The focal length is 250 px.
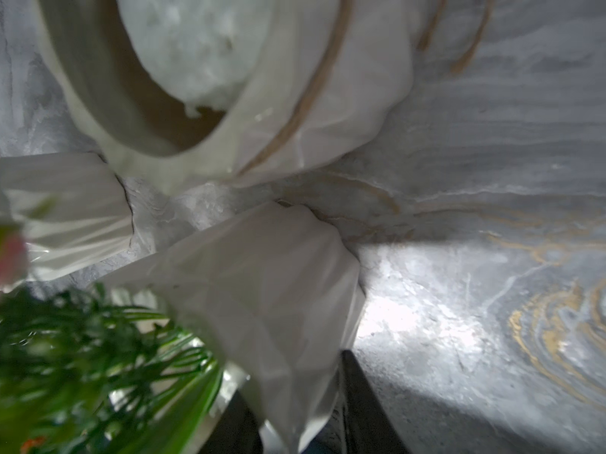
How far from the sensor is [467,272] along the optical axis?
0.103m

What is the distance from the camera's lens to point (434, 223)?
103 millimetres

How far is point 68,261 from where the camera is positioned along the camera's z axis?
0.644 ft

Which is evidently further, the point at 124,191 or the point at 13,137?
the point at 13,137

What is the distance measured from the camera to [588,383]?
0.310ft

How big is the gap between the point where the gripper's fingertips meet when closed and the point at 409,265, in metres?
0.059

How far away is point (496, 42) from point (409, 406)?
15.4 centimetres

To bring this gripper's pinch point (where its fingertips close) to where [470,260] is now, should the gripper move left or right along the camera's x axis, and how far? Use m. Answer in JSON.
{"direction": "right", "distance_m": 0.065}

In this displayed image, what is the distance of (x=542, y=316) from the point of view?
0.095 m

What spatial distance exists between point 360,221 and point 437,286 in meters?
0.042

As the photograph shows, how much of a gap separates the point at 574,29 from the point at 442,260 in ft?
0.253

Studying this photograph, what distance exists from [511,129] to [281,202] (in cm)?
9.8

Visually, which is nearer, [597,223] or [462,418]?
[597,223]

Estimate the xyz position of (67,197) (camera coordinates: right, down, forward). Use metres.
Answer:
(-0.167, -0.020, 0.182)

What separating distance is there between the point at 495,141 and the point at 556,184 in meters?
0.023

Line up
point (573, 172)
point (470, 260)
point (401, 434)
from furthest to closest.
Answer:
point (401, 434)
point (470, 260)
point (573, 172)

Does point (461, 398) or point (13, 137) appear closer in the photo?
point (461, 398)

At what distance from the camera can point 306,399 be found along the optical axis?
0.071 meters

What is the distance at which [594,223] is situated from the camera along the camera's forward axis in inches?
3.20

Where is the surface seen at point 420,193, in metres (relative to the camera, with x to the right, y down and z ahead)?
(0.048, -0.013, 0.103)

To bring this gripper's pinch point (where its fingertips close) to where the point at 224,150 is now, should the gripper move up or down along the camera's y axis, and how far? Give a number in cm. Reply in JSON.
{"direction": "up", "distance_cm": 6.3}

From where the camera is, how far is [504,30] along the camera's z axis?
7.8 centimetres

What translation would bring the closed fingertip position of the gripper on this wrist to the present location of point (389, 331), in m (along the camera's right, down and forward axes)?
(0.041, 0.000, 0.031)

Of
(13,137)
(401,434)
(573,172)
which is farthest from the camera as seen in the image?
(13,137)

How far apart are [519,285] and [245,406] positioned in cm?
10.4

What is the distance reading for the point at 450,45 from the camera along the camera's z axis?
85 millimetres

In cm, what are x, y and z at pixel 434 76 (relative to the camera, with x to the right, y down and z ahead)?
(4.7, -5.0, 9.0)
